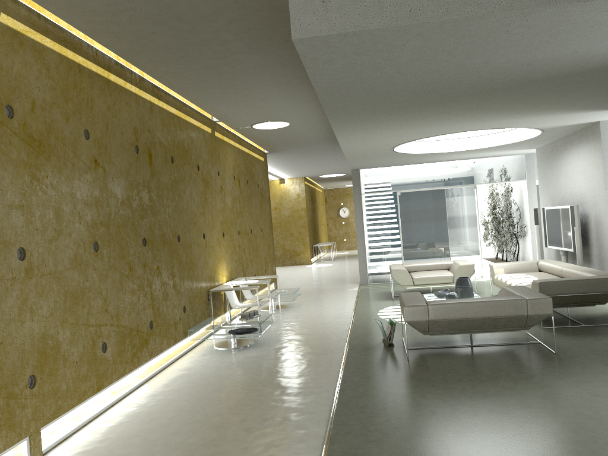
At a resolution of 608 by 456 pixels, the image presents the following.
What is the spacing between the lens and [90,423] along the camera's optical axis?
4365 millimetres

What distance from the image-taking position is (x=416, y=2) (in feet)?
10.8

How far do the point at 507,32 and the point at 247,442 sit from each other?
11.1 ft

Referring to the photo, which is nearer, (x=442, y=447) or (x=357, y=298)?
(x=442, y=447)

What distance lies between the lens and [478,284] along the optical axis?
1075cm

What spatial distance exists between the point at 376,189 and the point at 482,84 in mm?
7265

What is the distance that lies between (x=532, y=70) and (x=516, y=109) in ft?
6.09

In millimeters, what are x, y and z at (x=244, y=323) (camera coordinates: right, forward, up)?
(-753, 6711, -1222)

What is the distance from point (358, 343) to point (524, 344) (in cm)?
188

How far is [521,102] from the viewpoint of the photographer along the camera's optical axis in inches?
238

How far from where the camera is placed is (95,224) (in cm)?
470

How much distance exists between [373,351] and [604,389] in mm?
2400

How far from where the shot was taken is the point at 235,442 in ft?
12.2

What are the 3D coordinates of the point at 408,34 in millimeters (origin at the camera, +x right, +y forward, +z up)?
(690, 3485, 1283)

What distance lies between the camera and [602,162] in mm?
7910

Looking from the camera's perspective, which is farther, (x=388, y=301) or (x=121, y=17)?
(x=388, y=301)

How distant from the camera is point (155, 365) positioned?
5.79 metres

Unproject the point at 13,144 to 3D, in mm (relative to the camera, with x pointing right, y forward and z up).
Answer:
(-2040, 3696, 586)

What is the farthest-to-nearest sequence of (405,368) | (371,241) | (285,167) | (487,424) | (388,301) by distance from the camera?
(285,167) > (371,241) > (388,301) > (405,368) > (487,424)

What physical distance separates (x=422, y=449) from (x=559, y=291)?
153 inches

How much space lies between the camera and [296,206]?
1976 cm

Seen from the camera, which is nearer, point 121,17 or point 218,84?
point 121,17

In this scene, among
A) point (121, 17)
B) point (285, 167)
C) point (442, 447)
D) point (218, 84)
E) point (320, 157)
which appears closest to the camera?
point (442, 447)
